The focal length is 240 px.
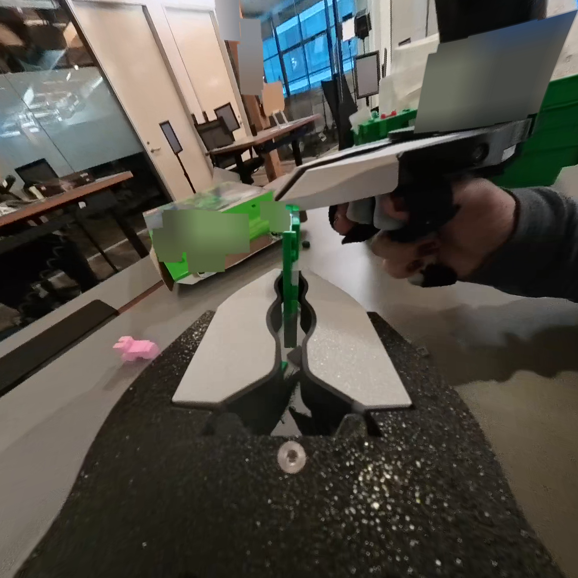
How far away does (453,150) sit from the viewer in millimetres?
106

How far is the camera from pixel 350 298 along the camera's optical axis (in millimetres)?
103

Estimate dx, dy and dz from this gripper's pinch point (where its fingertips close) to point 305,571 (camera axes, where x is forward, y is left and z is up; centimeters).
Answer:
(-10.7, -0.2, -5.2)

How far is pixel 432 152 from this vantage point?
10.6 cm

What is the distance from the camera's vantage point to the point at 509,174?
1.159ft

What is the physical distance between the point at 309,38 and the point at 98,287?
20.135 ft

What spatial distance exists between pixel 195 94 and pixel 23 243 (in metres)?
3.795

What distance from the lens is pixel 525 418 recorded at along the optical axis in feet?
0.481

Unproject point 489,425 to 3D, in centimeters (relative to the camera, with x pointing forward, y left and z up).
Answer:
(14.8, -12.2, -8.3)

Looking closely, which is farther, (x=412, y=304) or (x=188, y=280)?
(x=188, y=280)

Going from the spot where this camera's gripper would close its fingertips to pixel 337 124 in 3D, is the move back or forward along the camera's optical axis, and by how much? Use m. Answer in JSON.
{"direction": "forward", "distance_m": 1.664}

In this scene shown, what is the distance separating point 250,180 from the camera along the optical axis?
272.2 centimetres

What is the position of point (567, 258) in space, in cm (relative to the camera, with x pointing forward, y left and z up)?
(14.1, -16.2, 1.8)

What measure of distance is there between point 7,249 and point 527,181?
71.13 inches

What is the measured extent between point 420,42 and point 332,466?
608mm

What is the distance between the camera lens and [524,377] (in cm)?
16.4

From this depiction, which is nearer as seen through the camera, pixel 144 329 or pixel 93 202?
pixel 144 329

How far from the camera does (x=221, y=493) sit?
0.045 meters

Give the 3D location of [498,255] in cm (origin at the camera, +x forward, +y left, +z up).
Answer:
(15.1, -13.1, 2.1)

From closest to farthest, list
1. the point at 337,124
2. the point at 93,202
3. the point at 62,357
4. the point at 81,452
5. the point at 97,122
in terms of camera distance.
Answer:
the point at 81,452, the point at 62,357, the point at 93,202, the point at 337,124, the point at 97,122

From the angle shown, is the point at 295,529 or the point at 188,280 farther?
the point at 188,280

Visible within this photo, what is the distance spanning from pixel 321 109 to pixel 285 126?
2.779 metres

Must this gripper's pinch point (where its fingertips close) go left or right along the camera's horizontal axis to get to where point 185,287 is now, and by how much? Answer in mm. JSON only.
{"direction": "left", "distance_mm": 164}

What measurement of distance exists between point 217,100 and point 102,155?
2134 mm

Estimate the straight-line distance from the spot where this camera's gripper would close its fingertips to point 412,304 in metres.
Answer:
0.156

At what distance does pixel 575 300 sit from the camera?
15.7cm

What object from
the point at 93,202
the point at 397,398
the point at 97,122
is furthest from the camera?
the point at 97,122
